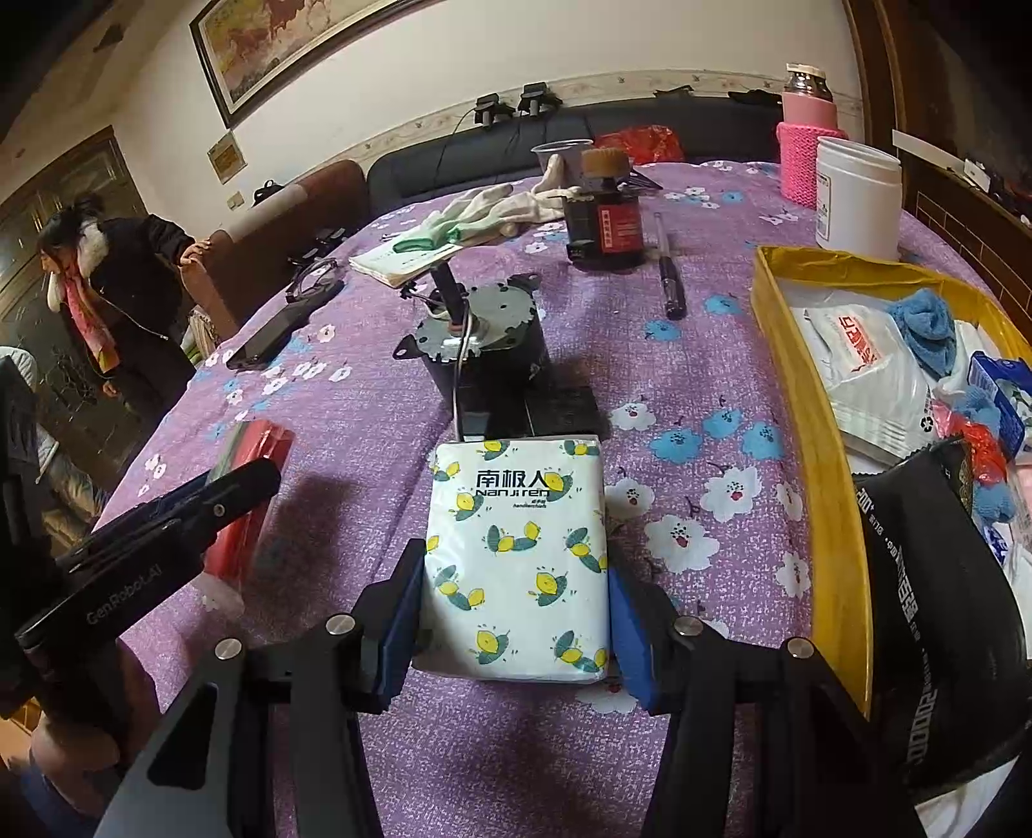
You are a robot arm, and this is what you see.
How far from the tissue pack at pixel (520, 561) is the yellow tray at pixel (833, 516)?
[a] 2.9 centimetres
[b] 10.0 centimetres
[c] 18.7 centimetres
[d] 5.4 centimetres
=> b
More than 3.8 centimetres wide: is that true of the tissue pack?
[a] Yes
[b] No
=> a
